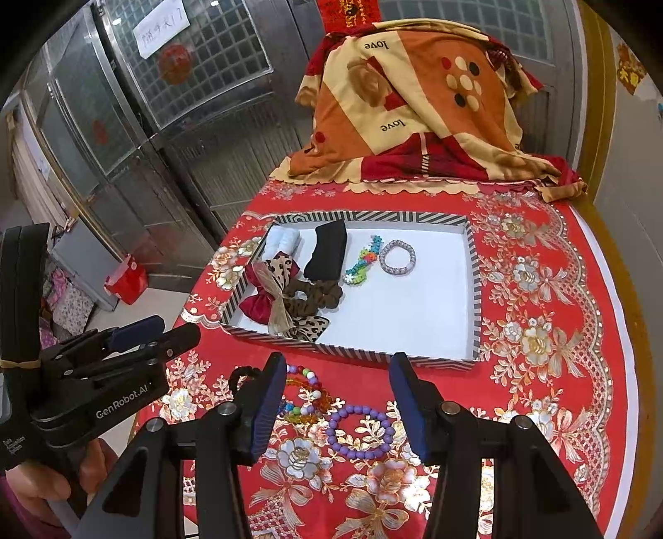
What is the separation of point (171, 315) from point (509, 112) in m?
2.18

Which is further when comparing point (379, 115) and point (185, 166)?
point (185, 166)

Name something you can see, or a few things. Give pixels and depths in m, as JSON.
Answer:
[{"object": "multicoloured beads", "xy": [307, 394], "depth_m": 0.283}, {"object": "striped tray", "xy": [353, 353], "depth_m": 0.274}]

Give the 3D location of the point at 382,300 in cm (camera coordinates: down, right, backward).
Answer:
(0.9, 6.3, -33.0)

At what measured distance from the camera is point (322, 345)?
0.28 meters

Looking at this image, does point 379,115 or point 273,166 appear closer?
point 379,115

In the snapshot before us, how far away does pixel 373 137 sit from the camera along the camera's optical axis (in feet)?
1.68

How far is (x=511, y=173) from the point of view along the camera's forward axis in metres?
0.40

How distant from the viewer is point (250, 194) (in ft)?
3.39

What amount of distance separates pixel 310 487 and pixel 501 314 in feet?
1.01

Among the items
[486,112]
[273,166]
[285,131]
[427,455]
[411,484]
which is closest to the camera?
[427,455]

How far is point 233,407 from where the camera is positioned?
7.8 centimetres

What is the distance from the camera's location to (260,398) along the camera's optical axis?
0.09 m

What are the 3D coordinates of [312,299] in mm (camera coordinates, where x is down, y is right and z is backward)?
(7, -29, -337)

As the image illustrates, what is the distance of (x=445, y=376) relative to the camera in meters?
0.26

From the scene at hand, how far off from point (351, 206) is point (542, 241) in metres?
0.36

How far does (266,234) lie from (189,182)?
0.97 metres

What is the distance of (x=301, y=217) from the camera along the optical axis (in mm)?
433
